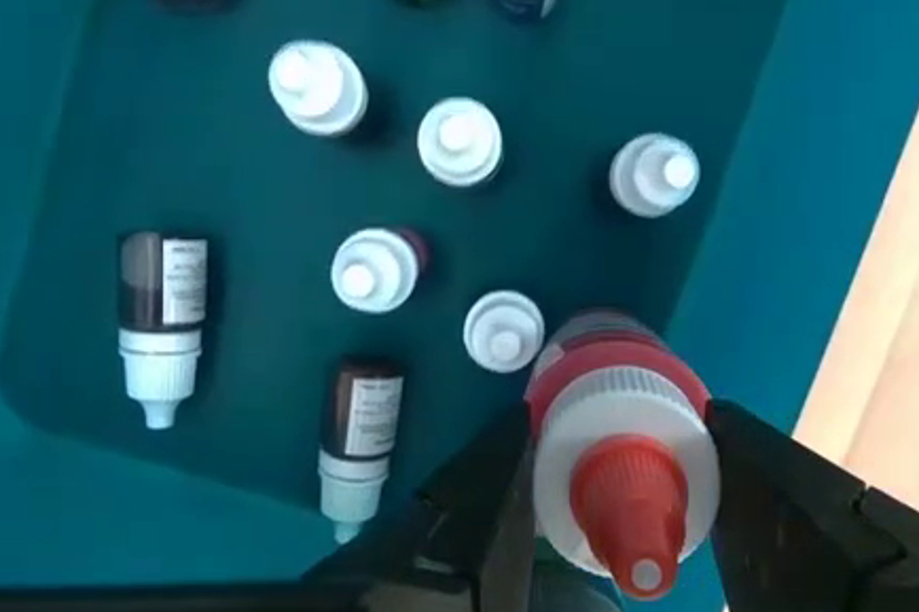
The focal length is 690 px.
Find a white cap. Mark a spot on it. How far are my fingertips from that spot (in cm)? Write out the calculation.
Where the fingertips would meet: at (630, 442), depth: about 10.9 cm
White cap: at (507, 327), depth: about 15.0 cm
Forward = object depth - fingertip depth = 15.0 - 10.9 = 4.1 cm
Right of the fingertips: about -2.3 cm
Down from the fingertips: about -1.8 cm
Distance = sqrt(forward^2 + right^2 + down^2) = sqrt(4.1^2 + (-2.3)^2 + (-1.8)^2) = 5.0 cm
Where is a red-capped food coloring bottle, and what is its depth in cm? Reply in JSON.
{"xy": [627, 464], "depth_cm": 8.9}
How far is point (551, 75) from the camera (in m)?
0.179
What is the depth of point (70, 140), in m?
0.169
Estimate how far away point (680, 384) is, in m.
0.105
